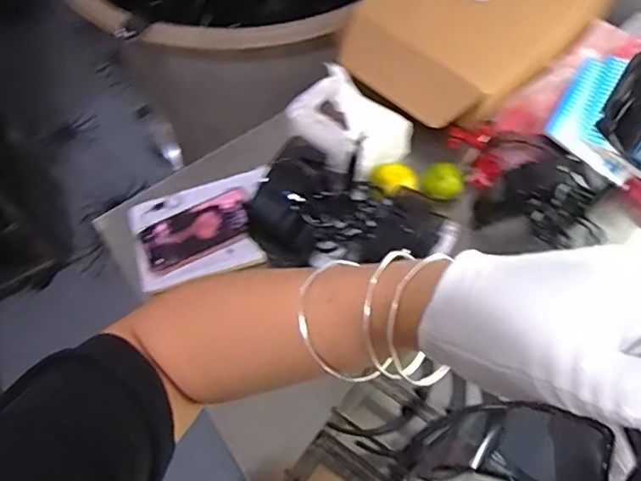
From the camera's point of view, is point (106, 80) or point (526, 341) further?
point (106, 80)

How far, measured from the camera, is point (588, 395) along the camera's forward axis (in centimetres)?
20.8

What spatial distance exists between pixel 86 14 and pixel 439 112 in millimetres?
693

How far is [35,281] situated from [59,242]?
0.456 ft

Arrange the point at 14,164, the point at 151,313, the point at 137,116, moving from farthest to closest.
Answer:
the point at 137,116 → the point at 14,164 → the point at 151,313

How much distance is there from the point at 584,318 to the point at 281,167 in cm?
44.3

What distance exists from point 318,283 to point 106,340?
15.4cm

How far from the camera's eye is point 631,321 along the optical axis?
0.216m

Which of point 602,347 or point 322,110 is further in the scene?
point 322,110

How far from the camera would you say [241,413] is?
0.803 metres

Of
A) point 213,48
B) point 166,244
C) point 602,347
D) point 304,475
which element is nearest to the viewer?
point 602,347

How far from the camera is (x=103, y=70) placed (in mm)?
1996

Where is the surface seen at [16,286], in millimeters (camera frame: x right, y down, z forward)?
(-883, 134, 1666)

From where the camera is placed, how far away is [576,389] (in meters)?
0.212

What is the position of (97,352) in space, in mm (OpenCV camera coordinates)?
(-145, 73, 371)

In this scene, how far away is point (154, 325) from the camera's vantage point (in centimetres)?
36.6

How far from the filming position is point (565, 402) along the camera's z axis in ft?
0.718

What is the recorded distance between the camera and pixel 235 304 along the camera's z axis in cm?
35.4

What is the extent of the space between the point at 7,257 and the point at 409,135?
1.293 meters

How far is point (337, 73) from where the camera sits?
79.0 centimetres

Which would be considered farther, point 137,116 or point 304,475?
point 137,116

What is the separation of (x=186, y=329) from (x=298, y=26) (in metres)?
0.797

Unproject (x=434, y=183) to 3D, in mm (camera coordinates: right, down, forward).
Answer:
(157, -79, 790)
